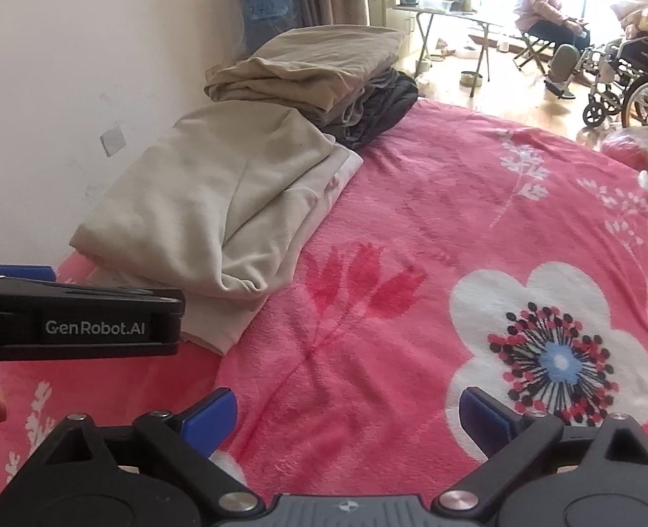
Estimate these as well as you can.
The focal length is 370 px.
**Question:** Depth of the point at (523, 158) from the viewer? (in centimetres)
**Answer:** approximately 48.3 centimetres

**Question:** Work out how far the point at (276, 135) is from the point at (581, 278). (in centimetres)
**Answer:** approximately 37.0 centimetres

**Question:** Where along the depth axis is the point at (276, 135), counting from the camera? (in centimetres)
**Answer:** approximately 39.9 centimetres

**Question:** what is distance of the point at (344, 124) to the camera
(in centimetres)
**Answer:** approximately 47.0 centimetres

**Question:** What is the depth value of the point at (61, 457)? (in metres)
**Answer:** approximately 0.063 metres

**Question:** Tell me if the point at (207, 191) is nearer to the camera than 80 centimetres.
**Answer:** yes

